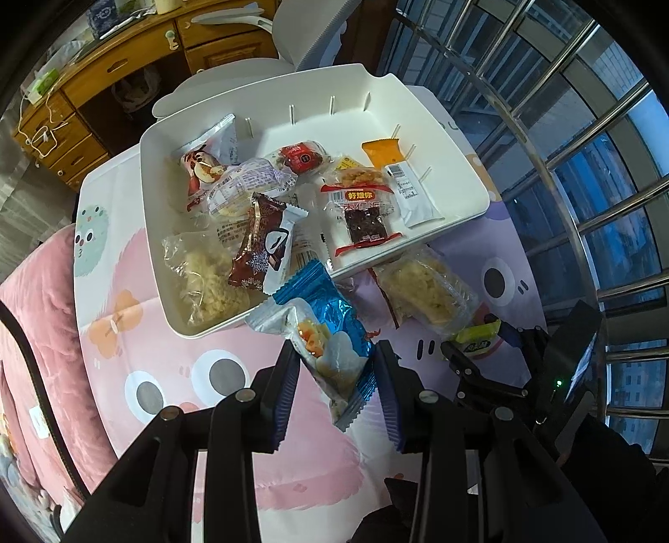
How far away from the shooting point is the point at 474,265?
29.7cm

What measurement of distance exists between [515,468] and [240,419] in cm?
8.0

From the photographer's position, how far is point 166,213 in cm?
21.7

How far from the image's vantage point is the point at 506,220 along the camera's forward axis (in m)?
0.32

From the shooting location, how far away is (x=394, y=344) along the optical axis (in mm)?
267

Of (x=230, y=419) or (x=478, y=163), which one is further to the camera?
(x=478, y=163)

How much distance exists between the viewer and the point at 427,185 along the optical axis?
29.7 cm

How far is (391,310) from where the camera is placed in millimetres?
265

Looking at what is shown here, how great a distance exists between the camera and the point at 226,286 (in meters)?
0.19

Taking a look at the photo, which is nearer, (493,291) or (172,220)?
(172,220)

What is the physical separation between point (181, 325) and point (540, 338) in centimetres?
34.7

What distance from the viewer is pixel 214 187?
211 mm

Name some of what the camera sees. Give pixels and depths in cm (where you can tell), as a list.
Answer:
- blue packet [330,334]
- bin [425,132]: 25.3 cm

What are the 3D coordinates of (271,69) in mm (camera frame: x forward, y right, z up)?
(476, -159, 548)

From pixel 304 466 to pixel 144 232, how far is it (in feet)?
1.12

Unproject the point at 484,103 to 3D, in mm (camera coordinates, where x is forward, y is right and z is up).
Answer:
(1024, 881, 1046)

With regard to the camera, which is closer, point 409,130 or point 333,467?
point 333,467

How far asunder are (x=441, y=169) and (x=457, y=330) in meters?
0.18
